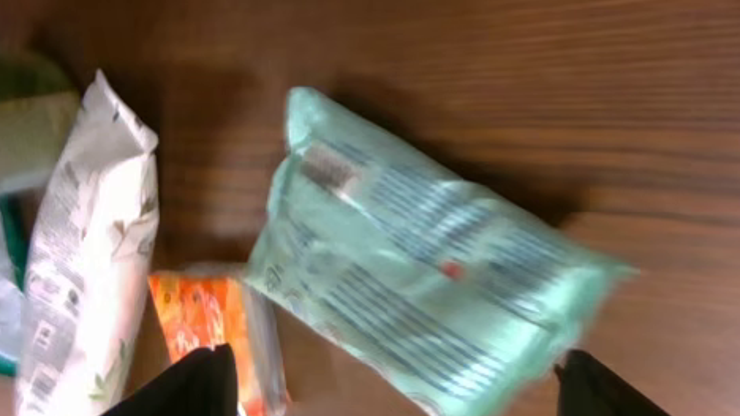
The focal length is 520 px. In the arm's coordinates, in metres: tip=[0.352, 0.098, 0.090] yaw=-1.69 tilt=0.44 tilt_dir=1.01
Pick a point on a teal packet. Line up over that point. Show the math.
Teal packet: at (413, 266)
Where the gripper would land: (471, 255)
Error right in the picture ~ -0.018 m
Error up in the picture ~ -0.006 m
Picture right, in the arm's axes = (cos(yaw), sin(yaw)) = (cos(-1.69), sin(-1.69)) = (-0.119, -0.993)
Picture up, in the arm's axes = (-sin(yaw), cos(yaw)) = (0.993, -0.119)
Move = error right * picture right + error up * picture up = -0.018 * (-0.119, -0.993) + (-0.006) * (0.993, -0.119) = (-0.004, 0.019) m
Goal = tip + move = (0.352, 0.098) + (-0.004, 0.019) = (0.348, 0.117) m
Length of the move = sqrt((-0.004)**2 + 0.019**2) = 0.019 m
Lined up already (within 0.02 m)? 0.019 < 0.02, so yes
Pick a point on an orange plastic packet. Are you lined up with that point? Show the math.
Orange plastic packet: at (214, 312)
Where the gripper would land: (471, 255)
Error right in the picture ~ -0.111 m
Error up in the picture ~ -0.047 m
Picture right, in the arm's axes = (cos(yaw), sin(yaw)) = (cos(-1.69), sin(-1.69)) = (-0.119, -0.993)
Picture up, in the arm's axes = (-sin(yaw), cos(yaw)) = (0.993, -0.119)
Move = error right * picture right + error up * picture up = -0.111 * (-0.119, -0.993) + (-0.047) * (0.993, -0.119) = (-0.033, 0.116) m
Goal = tip + move = (0.352, 0.098) + (-0.033, 0.116) = (0.319, 0.214) m
Length of the move = sqrt((-0.033)**2 + 0.116**2) = 0.121 m
Lined up (within 0.02 m)? 0.121 >= 0.02, so no
